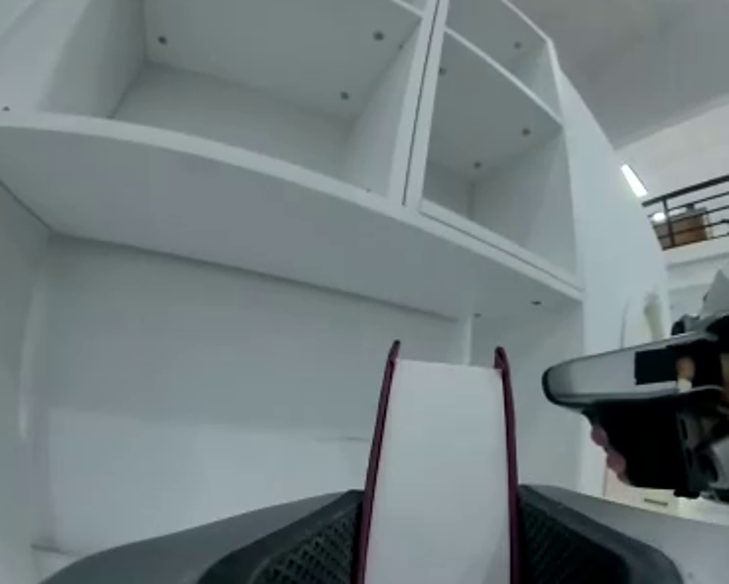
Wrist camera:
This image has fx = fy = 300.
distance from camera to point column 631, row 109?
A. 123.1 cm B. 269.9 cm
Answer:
B. 269.9 cm
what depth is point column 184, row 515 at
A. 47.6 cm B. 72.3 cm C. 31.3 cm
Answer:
C. 31.3 cm
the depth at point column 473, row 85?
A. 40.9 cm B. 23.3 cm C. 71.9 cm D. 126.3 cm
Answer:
A. 40.9 cm
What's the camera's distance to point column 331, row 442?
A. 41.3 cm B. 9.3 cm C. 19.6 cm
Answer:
A. 41.3 cm
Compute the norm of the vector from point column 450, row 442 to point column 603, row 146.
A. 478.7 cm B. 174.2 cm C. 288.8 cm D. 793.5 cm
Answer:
B. 174.2 cm
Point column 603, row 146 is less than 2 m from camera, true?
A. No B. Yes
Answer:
B. Yes
